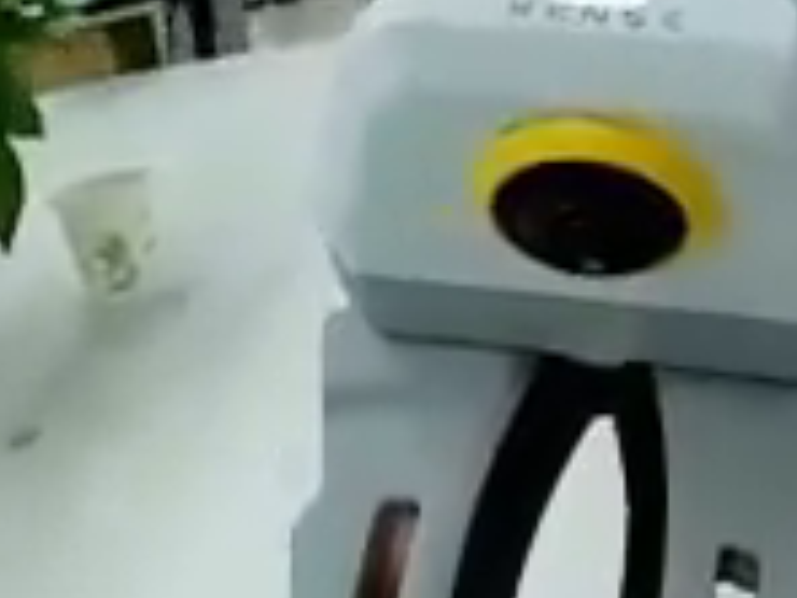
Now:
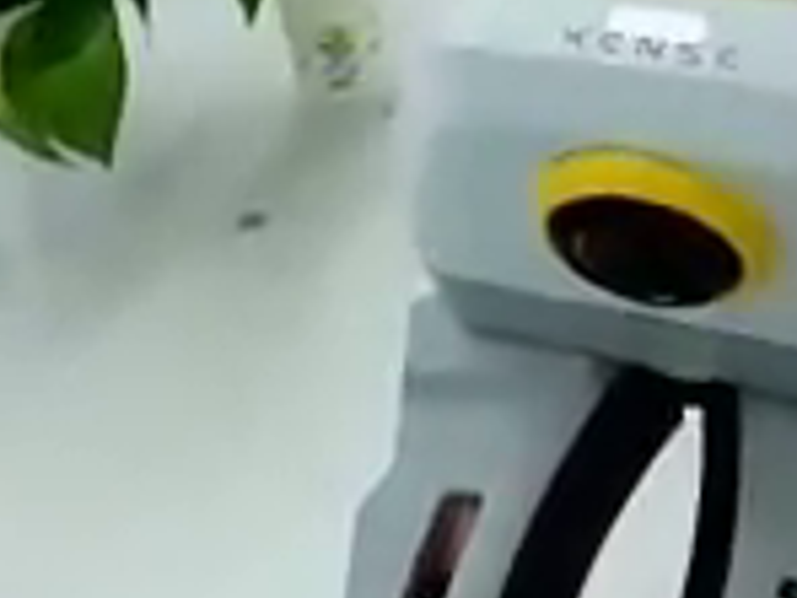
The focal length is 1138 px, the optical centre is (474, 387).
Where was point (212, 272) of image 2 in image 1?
out of view
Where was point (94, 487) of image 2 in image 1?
out of view
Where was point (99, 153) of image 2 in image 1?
out of view
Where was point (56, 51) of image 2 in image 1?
out of view
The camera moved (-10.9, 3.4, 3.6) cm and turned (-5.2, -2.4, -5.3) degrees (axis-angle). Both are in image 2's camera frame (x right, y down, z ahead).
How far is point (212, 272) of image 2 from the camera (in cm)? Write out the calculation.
Match in image 1: out of view, so can't triangulate
Estimated depth ≈ 51.5 cm
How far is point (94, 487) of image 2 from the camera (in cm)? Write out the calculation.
Match in image 1: out of view, so can't triangulate
Estimated depth ≈ 37.5 cm
